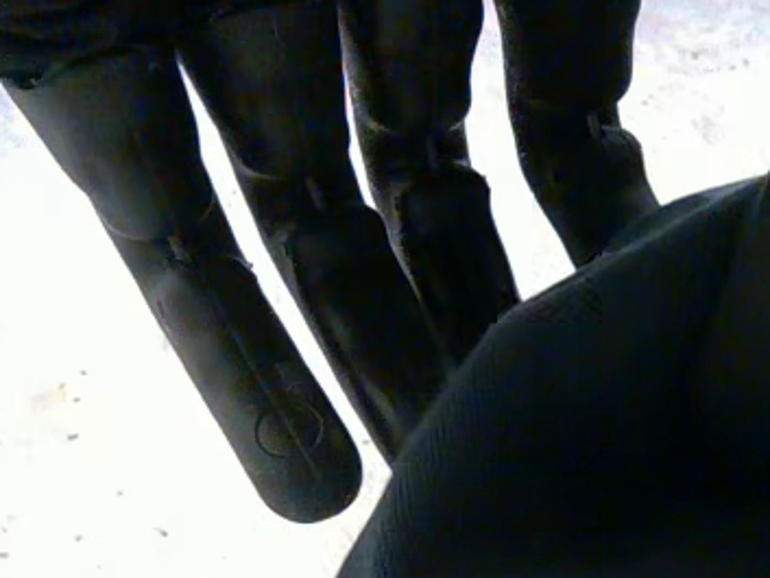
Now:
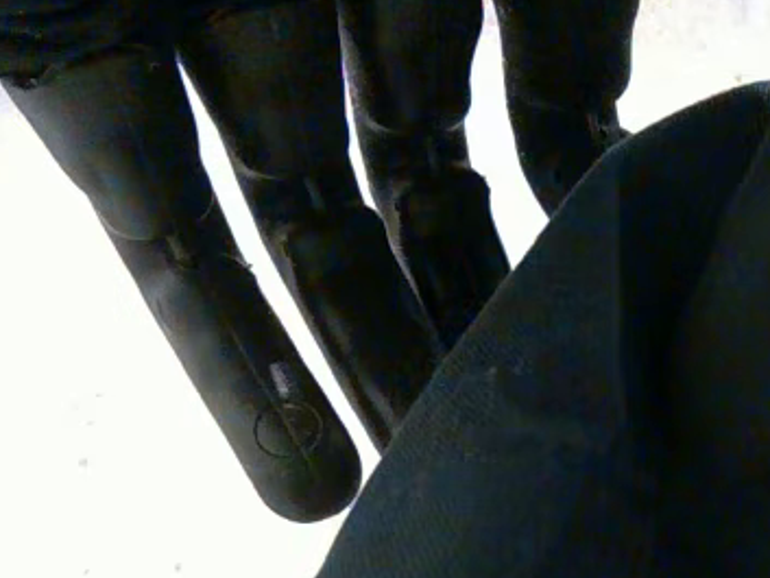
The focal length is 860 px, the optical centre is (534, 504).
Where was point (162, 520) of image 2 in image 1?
[149, 488]
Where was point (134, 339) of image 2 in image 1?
[117, 318]
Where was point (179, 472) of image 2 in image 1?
[164, 443]
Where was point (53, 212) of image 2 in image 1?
[35, 197]
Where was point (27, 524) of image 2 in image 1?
[22, 495]
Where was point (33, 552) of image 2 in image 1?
[29, 521]
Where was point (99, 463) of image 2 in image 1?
[88, 436]
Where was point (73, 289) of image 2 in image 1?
[56, 271]
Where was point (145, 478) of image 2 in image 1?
[131, 450]
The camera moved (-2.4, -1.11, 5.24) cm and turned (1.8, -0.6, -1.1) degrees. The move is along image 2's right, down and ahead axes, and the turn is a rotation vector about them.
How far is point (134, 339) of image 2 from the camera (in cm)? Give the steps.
Match in image 1: (117, 318)
Lens distortion: small
With the camera's turn undone = (117, 318) rotated by (-1.8, 0.6, 1.1) degrees = (134, 339)
Shift in x = 134 - 134 = 0 px, too small to triangulate
Depth by eye ≈ 81.7 cm
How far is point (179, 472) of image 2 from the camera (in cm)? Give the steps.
Match in image 1: (164, 443)
Lens distortion: small
With the camera's turn undone = (164, 443) rotated by (-1.8, 0.6, 1.1) degrees = (176, 463)
Shift in y = 463 - 472 = -9 px, too small to triangulate
Depth by eye ≈ 76.0 cm
